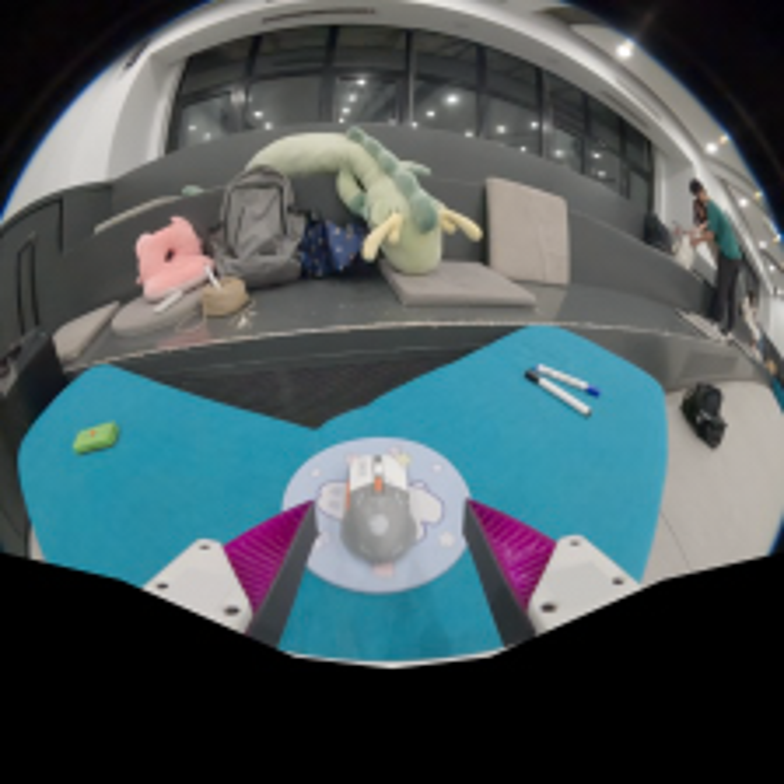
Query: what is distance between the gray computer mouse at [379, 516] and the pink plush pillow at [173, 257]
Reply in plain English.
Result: Best guess: 1185 mm.
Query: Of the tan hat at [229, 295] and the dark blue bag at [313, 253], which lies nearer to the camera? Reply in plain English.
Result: That's the tan hat.
